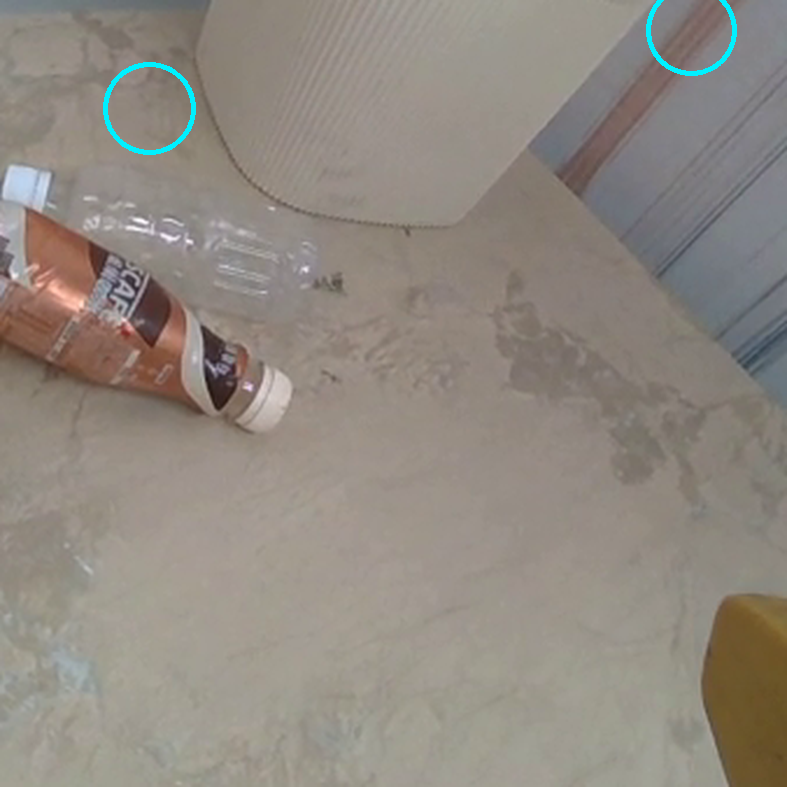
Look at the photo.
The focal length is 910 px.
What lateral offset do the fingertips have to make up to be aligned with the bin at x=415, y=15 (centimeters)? right by 5.1
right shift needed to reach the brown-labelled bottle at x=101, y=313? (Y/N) N.
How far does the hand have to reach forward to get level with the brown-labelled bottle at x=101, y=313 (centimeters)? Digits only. 28.7
